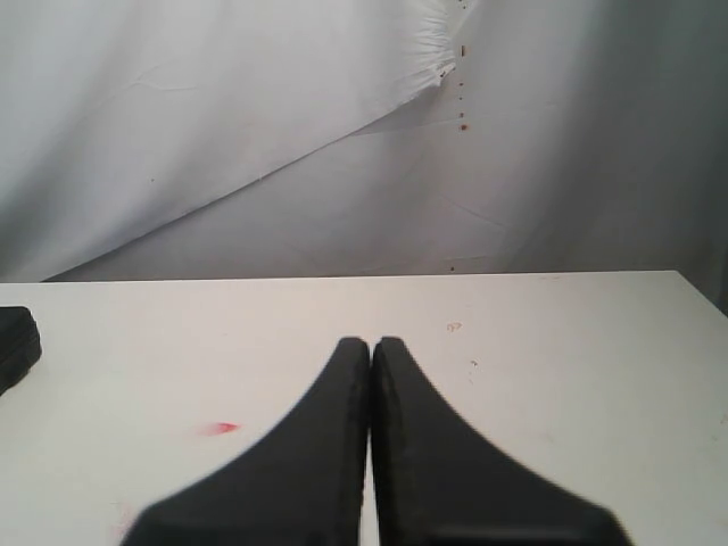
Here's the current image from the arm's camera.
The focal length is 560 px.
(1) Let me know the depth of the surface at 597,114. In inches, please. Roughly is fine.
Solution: 35
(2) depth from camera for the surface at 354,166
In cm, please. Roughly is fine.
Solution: 94
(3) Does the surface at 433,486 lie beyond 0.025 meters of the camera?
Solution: yep
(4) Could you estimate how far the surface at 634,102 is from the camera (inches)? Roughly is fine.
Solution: 35
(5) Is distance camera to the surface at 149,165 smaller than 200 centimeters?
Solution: yep
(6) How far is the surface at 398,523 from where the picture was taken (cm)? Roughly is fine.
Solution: 6
